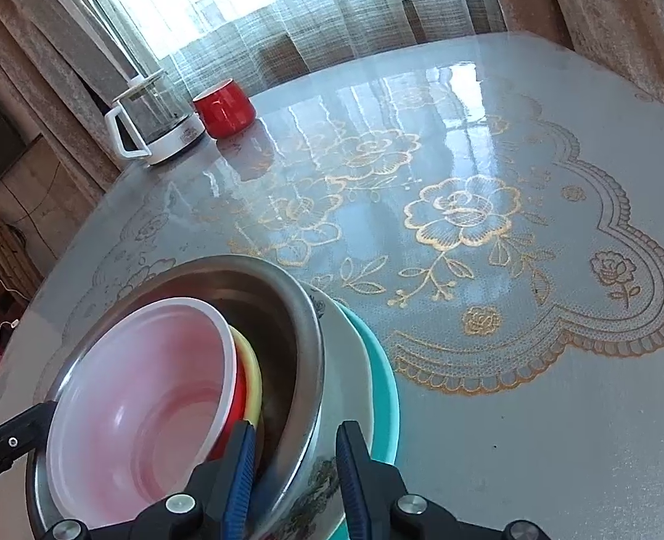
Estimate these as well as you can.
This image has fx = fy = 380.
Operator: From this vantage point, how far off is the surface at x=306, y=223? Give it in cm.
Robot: I'd say 32.7 cm.
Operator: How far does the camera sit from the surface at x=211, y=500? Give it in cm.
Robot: Maybe 7.0 cm.
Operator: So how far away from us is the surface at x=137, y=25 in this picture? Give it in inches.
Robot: 34.7 in or so.
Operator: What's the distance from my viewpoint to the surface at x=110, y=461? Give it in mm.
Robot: Around 149 mm.
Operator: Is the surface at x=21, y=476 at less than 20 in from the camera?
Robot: yes
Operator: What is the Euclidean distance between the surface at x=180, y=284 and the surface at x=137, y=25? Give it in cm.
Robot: About 115.9 cm.
